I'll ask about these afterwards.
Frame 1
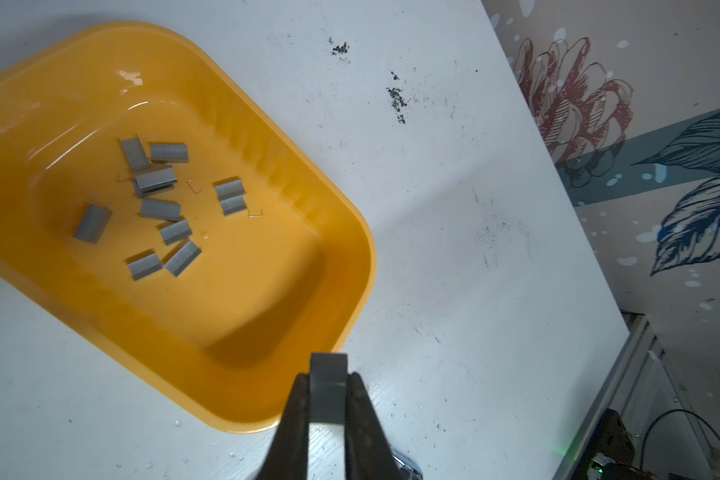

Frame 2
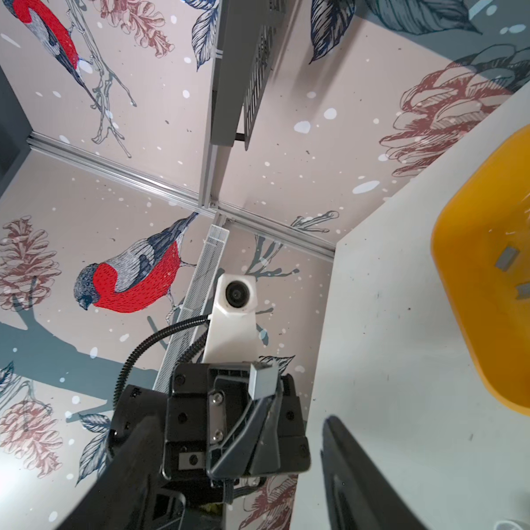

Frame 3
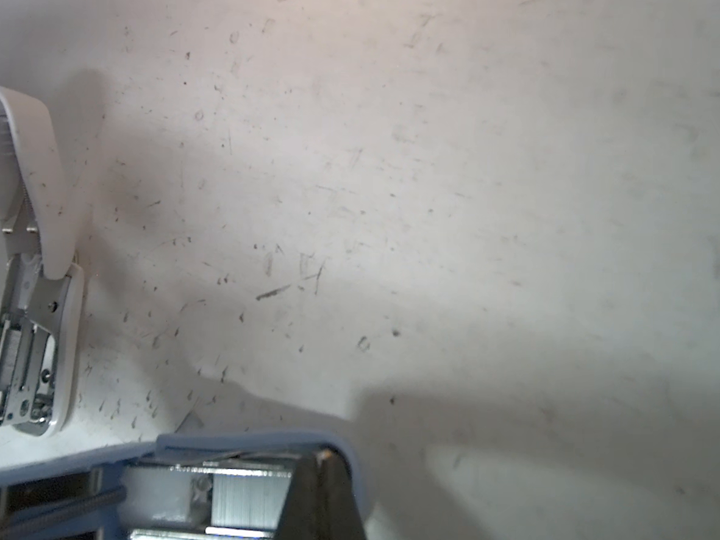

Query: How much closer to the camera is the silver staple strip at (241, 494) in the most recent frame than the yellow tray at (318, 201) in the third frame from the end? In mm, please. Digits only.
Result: 136
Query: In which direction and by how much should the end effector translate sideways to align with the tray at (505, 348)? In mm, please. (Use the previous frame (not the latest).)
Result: right by 254
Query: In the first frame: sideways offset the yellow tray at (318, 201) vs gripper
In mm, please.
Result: left by 4
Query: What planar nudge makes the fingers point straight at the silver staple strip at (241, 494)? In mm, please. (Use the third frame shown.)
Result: left by 18, then down by 9
